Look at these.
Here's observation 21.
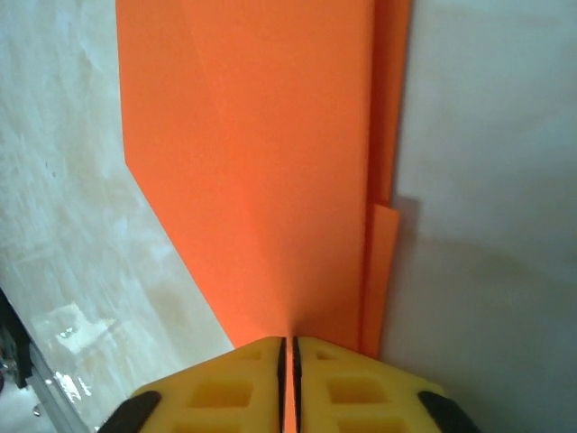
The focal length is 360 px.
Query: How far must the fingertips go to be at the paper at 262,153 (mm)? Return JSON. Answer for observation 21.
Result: {"value_mm": 52}
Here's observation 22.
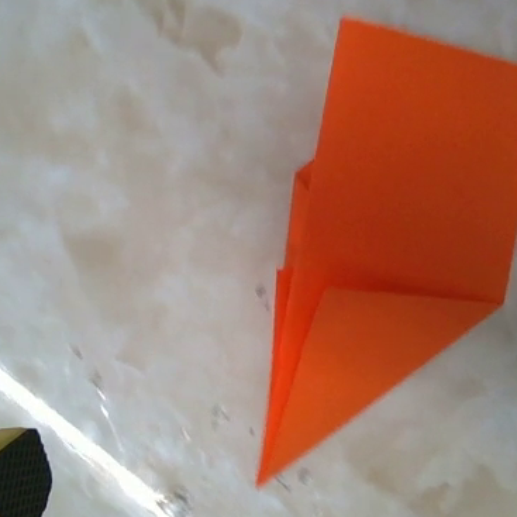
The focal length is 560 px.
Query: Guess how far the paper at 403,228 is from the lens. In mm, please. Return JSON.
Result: {"value_mm": 233}
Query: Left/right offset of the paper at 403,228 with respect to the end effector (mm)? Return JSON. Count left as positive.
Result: {"left_mm": -39}
